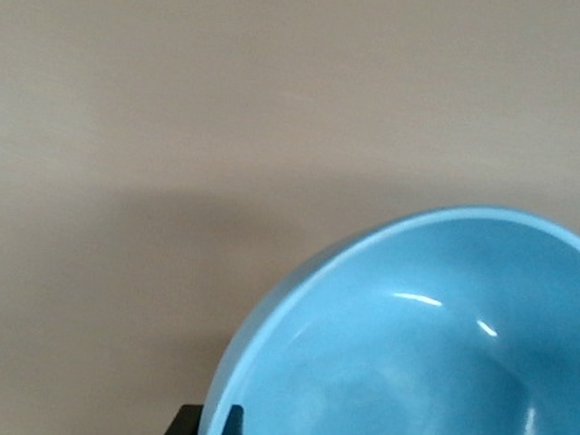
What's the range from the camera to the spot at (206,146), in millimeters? Looks like 240 millimeters.
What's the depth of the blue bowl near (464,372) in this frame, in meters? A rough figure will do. I'd say 0.19 meters.
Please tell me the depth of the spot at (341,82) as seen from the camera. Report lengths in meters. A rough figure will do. That's 0.25 meters.
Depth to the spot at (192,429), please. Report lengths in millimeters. It's roughly 140 millimeters from the lens.
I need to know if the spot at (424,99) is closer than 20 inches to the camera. yes
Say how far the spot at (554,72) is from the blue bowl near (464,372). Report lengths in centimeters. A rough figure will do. Around 16 centimeters, point to point.
